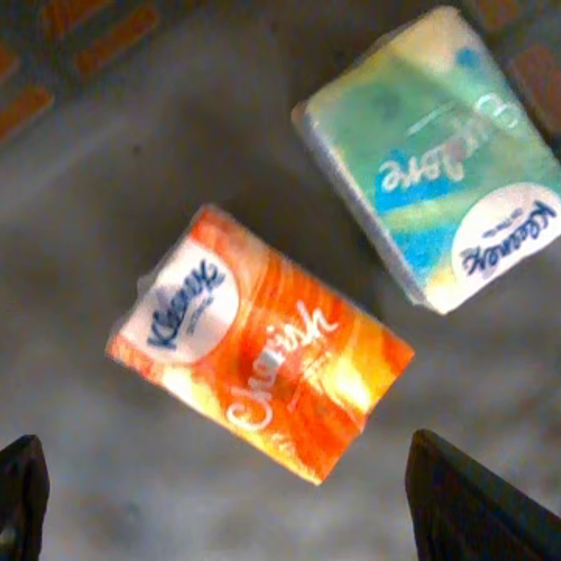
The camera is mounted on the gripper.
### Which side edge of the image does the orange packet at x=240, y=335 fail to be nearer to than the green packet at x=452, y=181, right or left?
right

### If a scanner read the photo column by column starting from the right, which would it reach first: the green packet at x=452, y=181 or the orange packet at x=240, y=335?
the green packet

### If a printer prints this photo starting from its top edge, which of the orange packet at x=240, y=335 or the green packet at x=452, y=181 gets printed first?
the green packet

